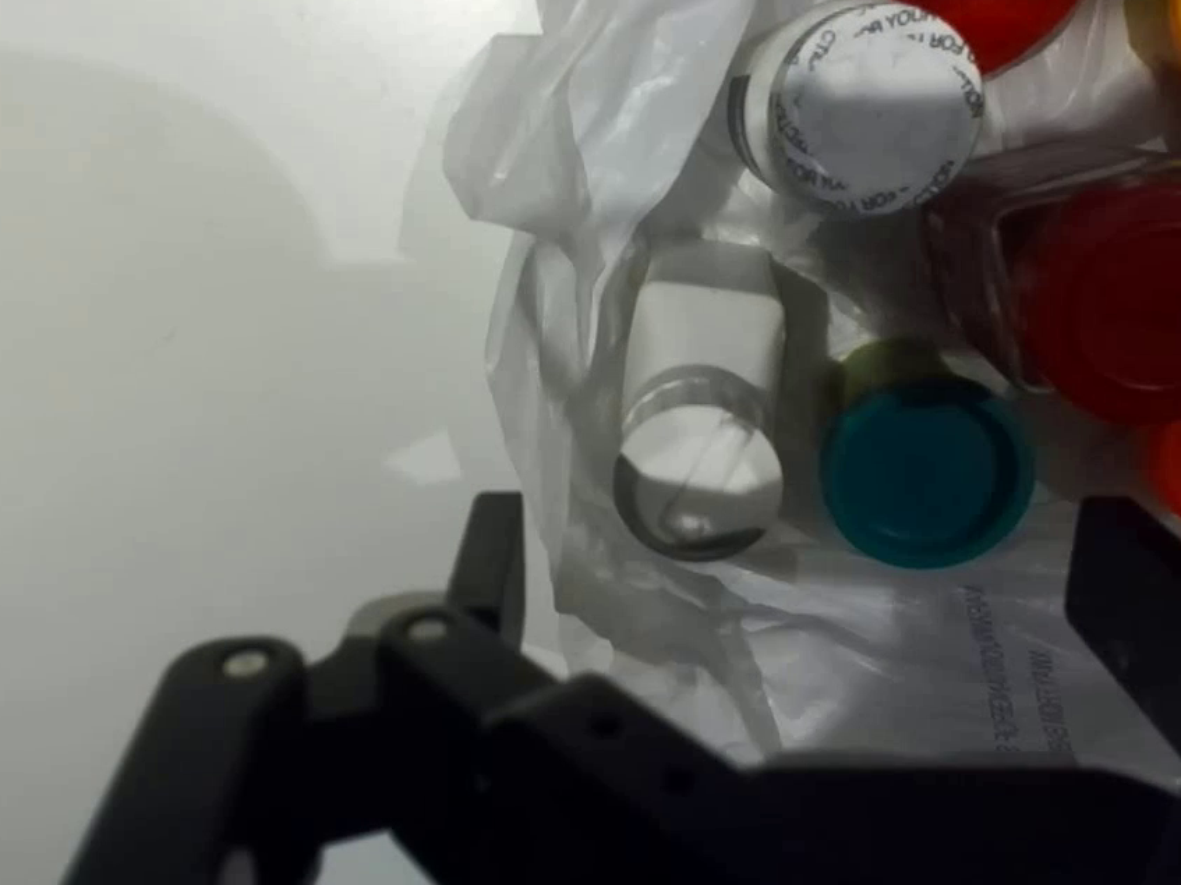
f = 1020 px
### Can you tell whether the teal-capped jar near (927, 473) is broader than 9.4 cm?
no

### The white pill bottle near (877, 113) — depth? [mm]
197

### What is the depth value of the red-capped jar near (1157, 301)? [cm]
18.0

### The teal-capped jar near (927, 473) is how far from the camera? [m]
0.255

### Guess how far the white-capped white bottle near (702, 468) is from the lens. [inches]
8.1

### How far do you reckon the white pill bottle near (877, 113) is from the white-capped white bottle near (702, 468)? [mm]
77

